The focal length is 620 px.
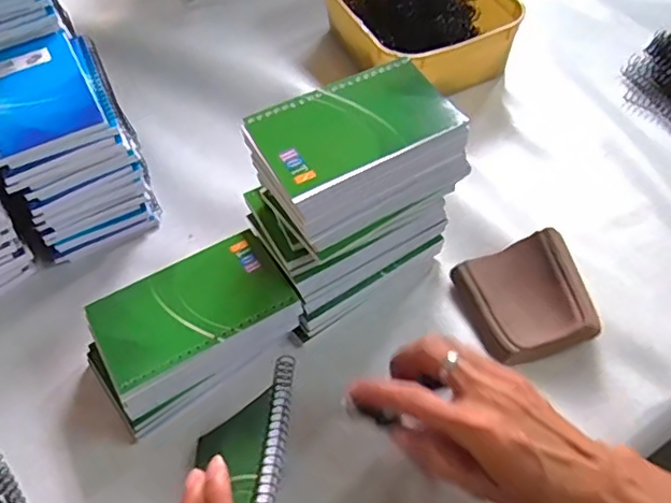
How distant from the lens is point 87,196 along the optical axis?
502 mm

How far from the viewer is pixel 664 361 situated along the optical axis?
0.436 metres

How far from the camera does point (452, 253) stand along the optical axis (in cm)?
50.6

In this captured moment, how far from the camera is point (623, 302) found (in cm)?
46.1

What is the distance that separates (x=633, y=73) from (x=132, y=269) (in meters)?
0.528

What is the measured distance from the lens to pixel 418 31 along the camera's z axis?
2.001 feet

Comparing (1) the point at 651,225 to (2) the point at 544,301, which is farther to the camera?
(1) the point at 651,225

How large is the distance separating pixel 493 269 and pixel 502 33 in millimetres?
259

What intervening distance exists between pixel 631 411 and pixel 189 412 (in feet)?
1.008

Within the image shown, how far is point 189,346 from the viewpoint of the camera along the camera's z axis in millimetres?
416

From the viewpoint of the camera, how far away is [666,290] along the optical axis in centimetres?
47.7

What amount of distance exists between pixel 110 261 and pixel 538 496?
380mm

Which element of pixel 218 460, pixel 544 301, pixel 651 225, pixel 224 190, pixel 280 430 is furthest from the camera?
pixel 224 190

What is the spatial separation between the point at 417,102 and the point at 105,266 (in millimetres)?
295

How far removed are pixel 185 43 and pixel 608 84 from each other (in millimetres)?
461

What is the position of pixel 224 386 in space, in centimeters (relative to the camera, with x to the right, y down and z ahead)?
(-8.1, 9.8, 45.3)

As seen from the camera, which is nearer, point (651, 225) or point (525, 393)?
point (525, 393)

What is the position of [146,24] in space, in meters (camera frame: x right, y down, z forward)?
(-0.216, -0.261, 0.709)

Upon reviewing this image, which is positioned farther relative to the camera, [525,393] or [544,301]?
[544,301]

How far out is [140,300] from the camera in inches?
17.47

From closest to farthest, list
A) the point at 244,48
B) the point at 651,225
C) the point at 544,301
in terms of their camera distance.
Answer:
the point at 544,301 → the point at 651,225 → the point at 244,48

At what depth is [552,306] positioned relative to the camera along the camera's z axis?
0.443m

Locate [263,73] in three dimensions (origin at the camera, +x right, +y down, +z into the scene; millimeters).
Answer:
(-75, -188, 650)
